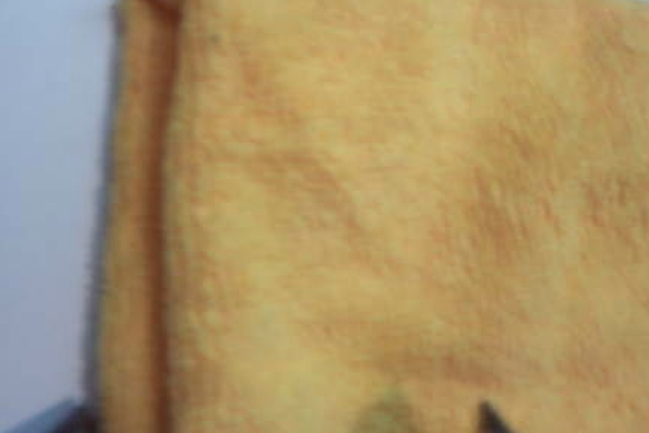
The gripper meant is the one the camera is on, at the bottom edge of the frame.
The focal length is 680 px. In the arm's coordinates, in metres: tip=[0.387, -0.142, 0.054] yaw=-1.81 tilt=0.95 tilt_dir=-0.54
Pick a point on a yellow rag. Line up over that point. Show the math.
Yellow rag: pixel (415, 196)
Where the gripper would land: (274, 431)
Error right in the picture ≈ 0.025 m
Error up in the picture ≈ 0.040 m
Picture right, in the arm's axes = (cos(yaw), sin(yaw)) = (cos(-1.81), sin(-1.81)) = (-0.237, -0.972)
Picture up, in the arm's axes = (-sin(yaw), cos(yaw)) = (0.972, -0.237)
Move = error right × picture right + error up × picture up = 0.025 × (-0.237, -0.972) + 0.040 × (0.972, -0.237) = (0.033, -0.034) m
Target = tip + move = (0.387, -0.142) + (0.033, -0.034) = (0.420, -0.176) m
Length of the move = √(0.033² + (-0.034)²) = 0.047 m
Lined up already (within 0.02 m)? 0.047 ≥ 0.02, so no
